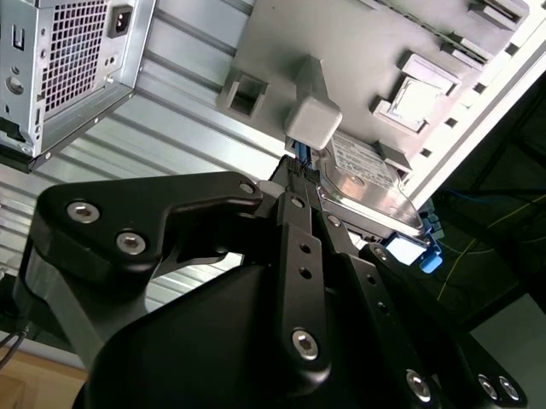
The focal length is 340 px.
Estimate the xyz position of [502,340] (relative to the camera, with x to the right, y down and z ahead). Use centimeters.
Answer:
(105.4, 62.8, 152.0)

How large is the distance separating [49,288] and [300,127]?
16.7 cm

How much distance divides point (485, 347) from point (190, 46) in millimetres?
1870

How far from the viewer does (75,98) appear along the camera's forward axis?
0.260m

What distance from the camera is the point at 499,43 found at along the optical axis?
0.299 m

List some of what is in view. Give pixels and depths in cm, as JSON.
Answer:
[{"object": "raised grey block", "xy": [313, 122], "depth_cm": 20.9}]

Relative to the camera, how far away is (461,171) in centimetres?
123.3

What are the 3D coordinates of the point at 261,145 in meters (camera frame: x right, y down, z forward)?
(-0.011, -0.064, 0.376)

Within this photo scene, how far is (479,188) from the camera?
125.7 centimetres

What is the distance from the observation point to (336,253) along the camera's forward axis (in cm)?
10.6

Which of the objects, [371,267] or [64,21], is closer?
[371,267]

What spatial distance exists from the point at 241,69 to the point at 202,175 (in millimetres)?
250

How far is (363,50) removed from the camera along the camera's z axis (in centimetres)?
31.0

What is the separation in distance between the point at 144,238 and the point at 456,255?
163.0cm

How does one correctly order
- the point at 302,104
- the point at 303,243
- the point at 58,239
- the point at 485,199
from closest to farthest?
the point at 58,239, the point at 303,243, the point at 302,104, the point at 485,199

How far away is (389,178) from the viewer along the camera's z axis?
30.0cm

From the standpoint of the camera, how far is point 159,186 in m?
0.093

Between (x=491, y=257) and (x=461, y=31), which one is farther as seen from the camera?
(x=491, y=257)
